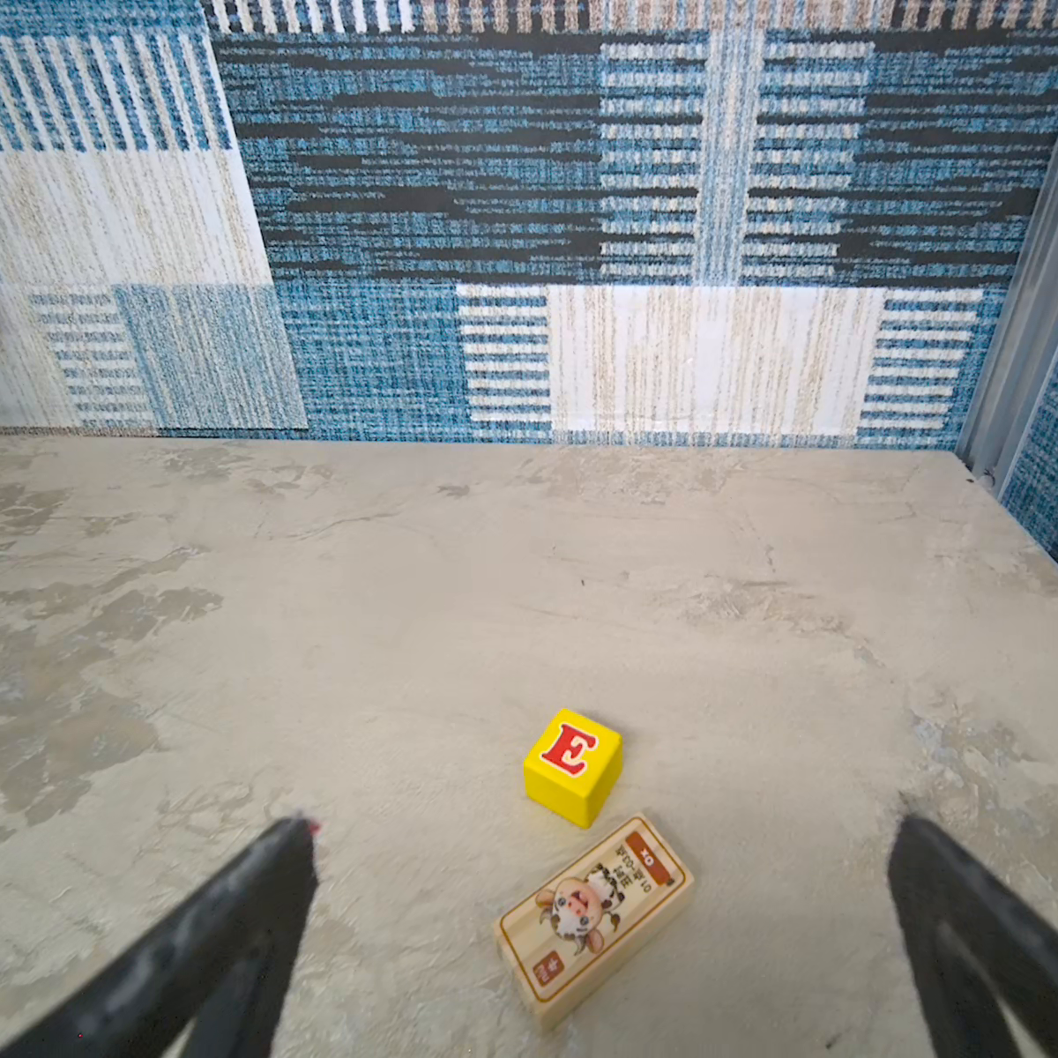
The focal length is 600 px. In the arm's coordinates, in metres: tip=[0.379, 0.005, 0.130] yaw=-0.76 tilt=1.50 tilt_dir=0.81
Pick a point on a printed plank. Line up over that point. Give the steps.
Printed plank: pixel (597, 915)
Spot straight below the gripper: below the picture
Error right in the picture: about -0.001 m
Error up in the picture: about 0.045 m
Picture right, in the arm's axes = (cos(yaw), sin(yaw)) = (cos(-0.76), sin(-0.76)) = (0.725, -0.689)
Picture up, in the arm's axes = (-sin(yaw), cos(yaw)) = (0.689, 0.725)
Move = error right * picture right + error up * picture up = -0.001 * (0.725, -0.689) + 0.045 * (0.689, 0.725) = (0.030, 0.033) m
Target = tip + move = (0.379, 0.005) + (0.030, 0.033) = (0.409, 0.038) m
Length of the move = sqrt(0.030^2 + 0.033^2) = 0.045 m
Lined up to begin with (within 0.02 m)? 0.045 >= 0.02, so no
